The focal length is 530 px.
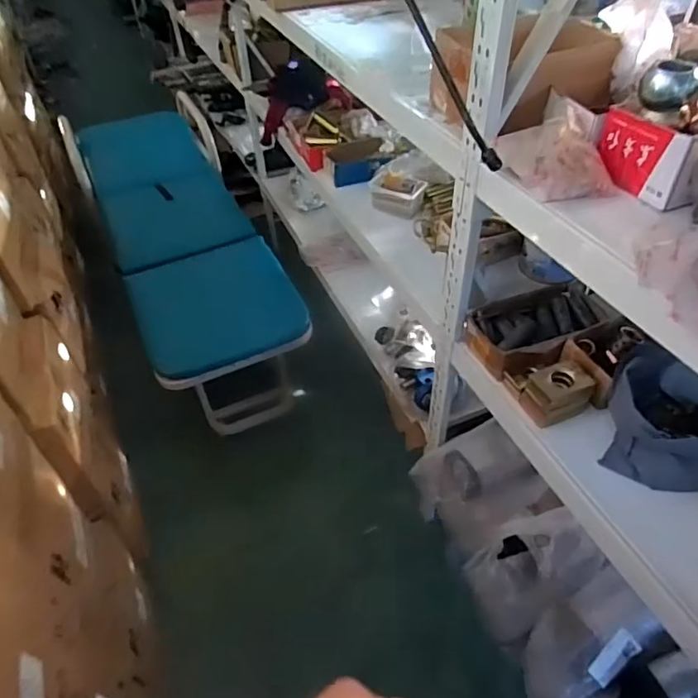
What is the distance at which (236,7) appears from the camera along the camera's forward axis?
1.60 meters

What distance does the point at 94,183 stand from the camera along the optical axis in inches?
77.85

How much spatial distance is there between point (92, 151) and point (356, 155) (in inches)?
51.12

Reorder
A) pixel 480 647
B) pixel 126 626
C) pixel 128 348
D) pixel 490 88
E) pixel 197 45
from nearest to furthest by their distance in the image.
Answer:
pixel 490 88 → pixel 126 626 → pixel 480 647 → pixel 128 348 → pixel 197 45

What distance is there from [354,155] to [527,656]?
113.3 cm

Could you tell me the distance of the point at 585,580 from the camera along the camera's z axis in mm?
897

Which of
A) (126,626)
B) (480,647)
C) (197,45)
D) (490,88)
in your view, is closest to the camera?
(490,88)

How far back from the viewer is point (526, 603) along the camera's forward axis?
93.5 centimetres

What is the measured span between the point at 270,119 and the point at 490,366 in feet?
3.63

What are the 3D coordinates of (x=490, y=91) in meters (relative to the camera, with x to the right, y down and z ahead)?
(0.176, -0.322, 0.661)

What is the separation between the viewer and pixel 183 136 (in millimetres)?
2162

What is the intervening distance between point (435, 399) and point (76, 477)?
77.2cm

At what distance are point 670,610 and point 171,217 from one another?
1.74 metres

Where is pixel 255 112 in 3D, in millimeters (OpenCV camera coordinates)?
(-319, -804, 1798)

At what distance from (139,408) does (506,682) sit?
142.1cm

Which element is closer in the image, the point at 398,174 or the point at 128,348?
the point at 398,174

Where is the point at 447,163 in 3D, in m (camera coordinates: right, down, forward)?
(0.149, -0.283, 0.806)

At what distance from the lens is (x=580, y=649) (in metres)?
0.83

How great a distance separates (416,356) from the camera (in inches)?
51.51

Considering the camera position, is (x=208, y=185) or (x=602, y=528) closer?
(x=602, y=528)

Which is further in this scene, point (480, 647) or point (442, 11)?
point (442, 11)

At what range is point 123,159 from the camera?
207.7 centimetres

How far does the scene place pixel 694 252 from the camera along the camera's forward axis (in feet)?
1.73
